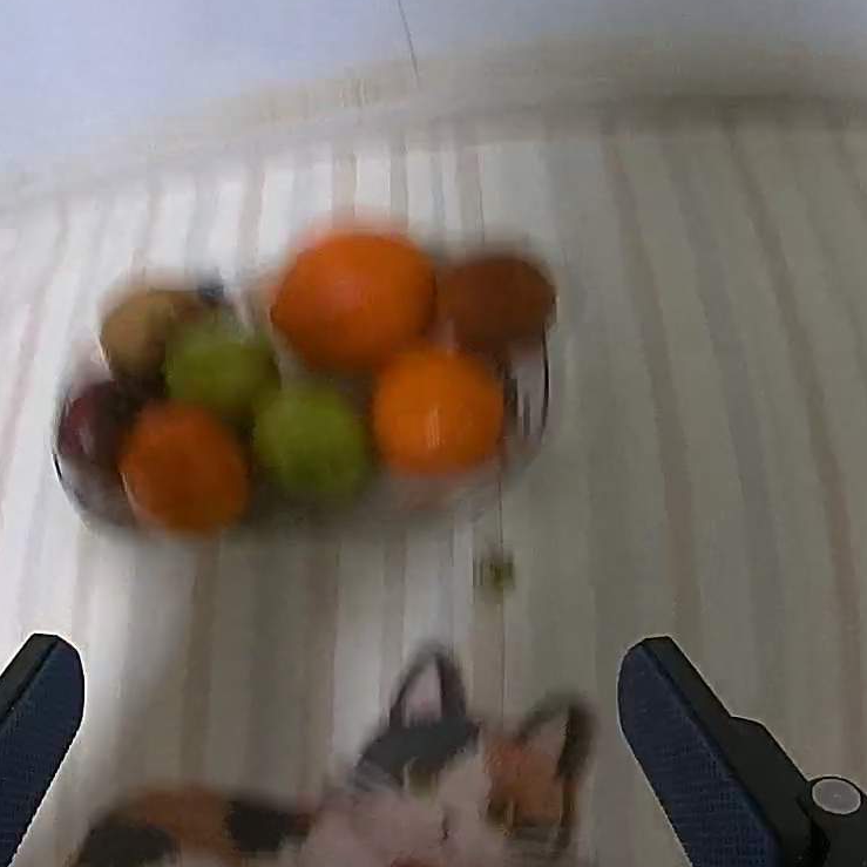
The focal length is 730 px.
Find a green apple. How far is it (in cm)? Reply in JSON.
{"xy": [310, 438], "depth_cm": 32.5}
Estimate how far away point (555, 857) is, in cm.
27.8
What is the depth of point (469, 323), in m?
0.320
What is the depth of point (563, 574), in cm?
32.7
